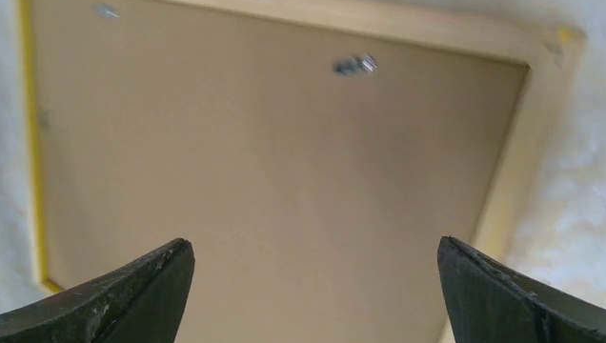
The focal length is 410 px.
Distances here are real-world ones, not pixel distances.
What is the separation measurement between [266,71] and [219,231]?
12.6cm

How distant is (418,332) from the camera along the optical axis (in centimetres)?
23.8

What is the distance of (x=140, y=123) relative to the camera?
1.119 ft

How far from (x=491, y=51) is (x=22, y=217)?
0.526 meters

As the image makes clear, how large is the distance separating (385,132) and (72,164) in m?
0.325

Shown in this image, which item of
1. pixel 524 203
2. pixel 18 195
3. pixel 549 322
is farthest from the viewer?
pixel 18 195

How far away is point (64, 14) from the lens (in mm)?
370

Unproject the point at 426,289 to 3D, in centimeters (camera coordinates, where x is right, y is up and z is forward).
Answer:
(7.1, -6.8, 23.0)

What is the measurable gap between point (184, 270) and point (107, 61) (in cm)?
27.2

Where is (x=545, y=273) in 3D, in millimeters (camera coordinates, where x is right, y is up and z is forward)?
(120, -50, 194)

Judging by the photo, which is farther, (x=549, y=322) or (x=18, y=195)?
(x=18, y=195)

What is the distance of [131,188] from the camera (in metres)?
0.365

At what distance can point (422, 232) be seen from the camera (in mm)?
226

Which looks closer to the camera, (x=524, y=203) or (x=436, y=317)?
(x=524, y=203)

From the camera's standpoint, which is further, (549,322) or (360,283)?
(360,283)

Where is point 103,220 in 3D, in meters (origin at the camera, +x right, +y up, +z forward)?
(-0.189, -0.047, 0.399)

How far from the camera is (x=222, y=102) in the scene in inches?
11.38

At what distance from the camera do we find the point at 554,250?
0.623 feet

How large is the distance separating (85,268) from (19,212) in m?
0.130

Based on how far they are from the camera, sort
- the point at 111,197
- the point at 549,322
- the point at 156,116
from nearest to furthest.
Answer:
the point at 549,322
the point at 156,116
the point at 111,197

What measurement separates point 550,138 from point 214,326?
0.282 meters

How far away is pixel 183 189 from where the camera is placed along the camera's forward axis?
0.328m

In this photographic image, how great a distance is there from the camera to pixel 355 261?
0.253 m
